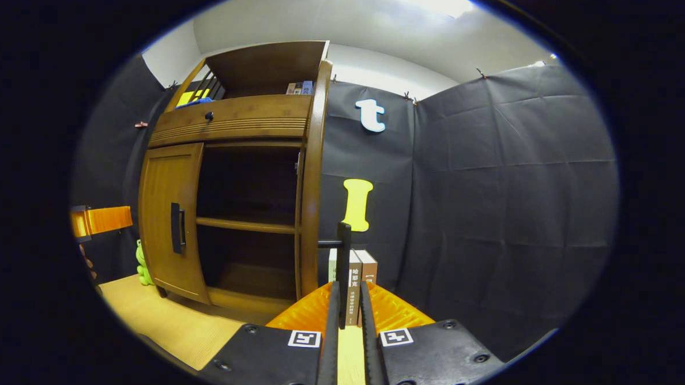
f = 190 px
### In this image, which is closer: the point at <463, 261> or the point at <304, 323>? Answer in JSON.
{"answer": "point at <304, 323>"}

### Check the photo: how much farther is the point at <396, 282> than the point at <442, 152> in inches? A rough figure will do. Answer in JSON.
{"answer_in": 5}

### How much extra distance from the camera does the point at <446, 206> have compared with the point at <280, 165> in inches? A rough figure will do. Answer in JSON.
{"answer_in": 6}

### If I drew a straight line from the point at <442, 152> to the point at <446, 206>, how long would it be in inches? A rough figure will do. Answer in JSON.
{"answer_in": 13}

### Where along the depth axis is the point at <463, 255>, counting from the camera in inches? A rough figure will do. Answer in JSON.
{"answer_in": 27}

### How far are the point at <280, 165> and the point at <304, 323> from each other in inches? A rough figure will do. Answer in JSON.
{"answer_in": 27}

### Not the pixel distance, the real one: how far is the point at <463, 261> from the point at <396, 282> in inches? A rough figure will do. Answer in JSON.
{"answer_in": 20}

